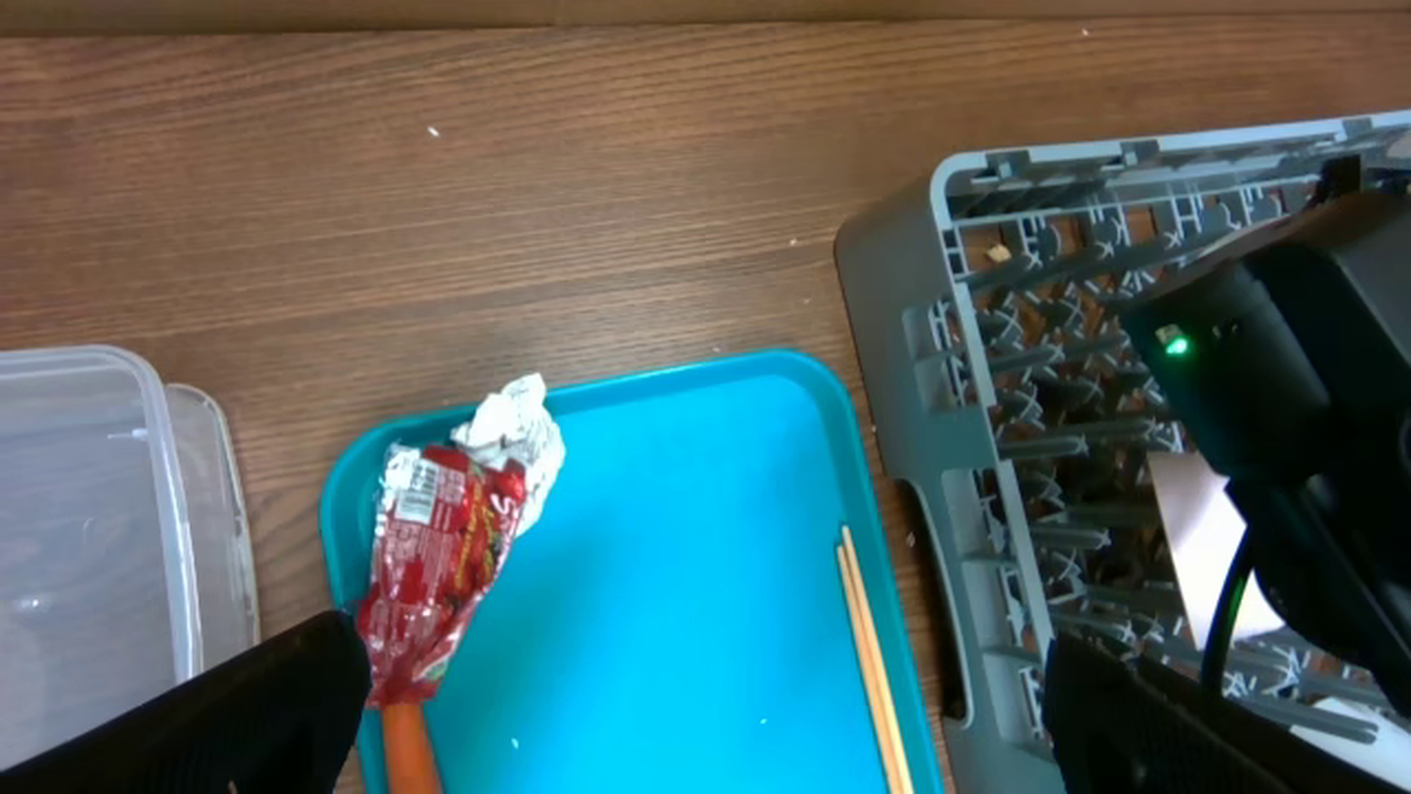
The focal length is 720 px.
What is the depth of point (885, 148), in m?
0.502
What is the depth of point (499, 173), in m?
0.425
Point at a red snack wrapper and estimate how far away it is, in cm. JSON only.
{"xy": [453, 503], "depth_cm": 35.8}
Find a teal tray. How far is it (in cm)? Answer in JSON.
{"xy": [653, 676], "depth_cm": 40.5}
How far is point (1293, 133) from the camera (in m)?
0.470
